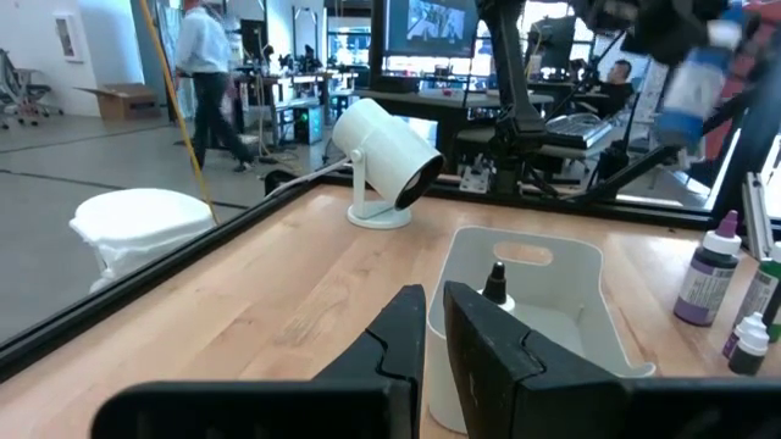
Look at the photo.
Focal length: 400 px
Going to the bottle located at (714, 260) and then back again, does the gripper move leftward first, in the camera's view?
no
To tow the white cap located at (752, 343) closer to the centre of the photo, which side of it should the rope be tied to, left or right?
left
